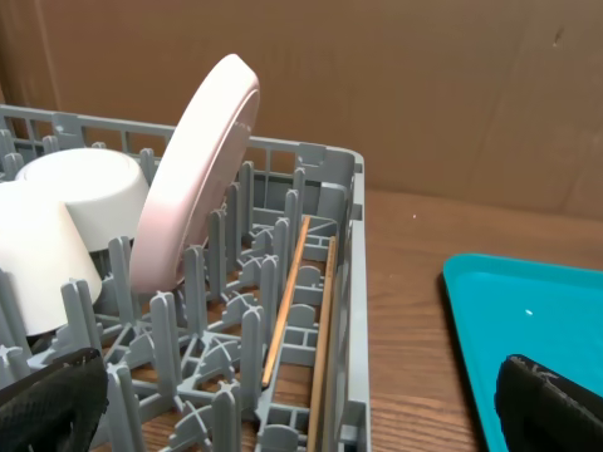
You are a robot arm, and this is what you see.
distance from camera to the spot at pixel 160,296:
225 mm
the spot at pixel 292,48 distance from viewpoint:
547 mm
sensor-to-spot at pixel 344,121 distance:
583 mm
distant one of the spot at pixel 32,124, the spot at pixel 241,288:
the spot at pixel 32,124
